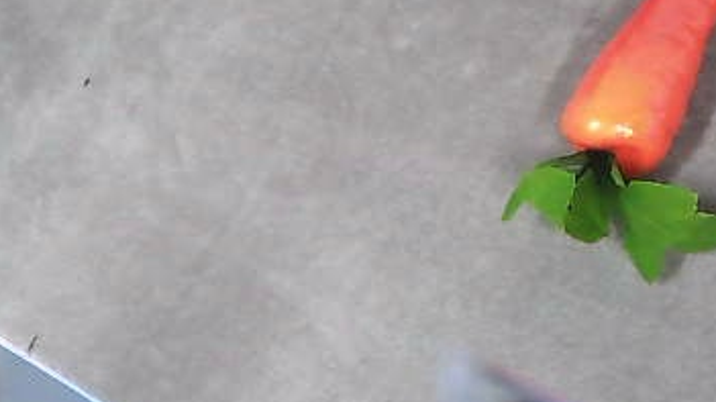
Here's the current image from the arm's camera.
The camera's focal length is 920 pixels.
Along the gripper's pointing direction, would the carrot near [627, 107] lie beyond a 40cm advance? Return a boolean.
False

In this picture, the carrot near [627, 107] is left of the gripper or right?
Right

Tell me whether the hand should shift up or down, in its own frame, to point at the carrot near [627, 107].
Down

